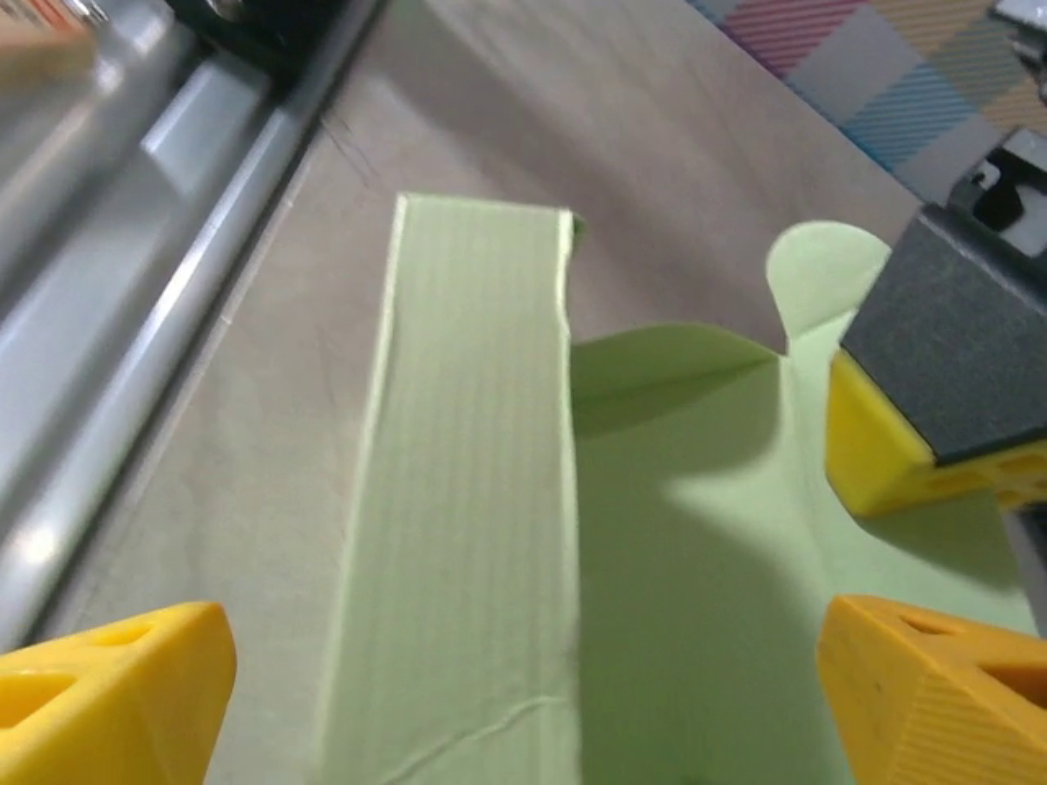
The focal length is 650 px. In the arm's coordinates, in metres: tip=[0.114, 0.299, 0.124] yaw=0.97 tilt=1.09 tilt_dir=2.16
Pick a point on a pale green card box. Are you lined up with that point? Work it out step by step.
Pale green card box: at (485, 645)
Going straight down, the gripper lands at: (499, 643)
Offset right in the image ≈ -0.002 m
Offset up in the image ≈ 0.000 m
Image right, in the arm's axes = (cos(yaw), sin(yaw)) = (cos(0.97), sin(0.97)) = (0.565, 0.825)
Image up, in the arm's axes = (-sin(yaw), cos(yaw)) = (-0.825, 0.565)
Move = offset right × image right + offset up × image up = -0.002 × (0.565, 0.825) + 0.000 × (-0.825, 0.565) = (-0.001, -0.002) m
Target = tip + move = (0.114, 0.299) + (-0.001, -0.002) = (0.113, 0.297) m
Distance to move = √((-0.001)² + (-0.002)²) = 0.002 m
Lined up (within 0.02 m)? 0.002 < 0.02, so yes
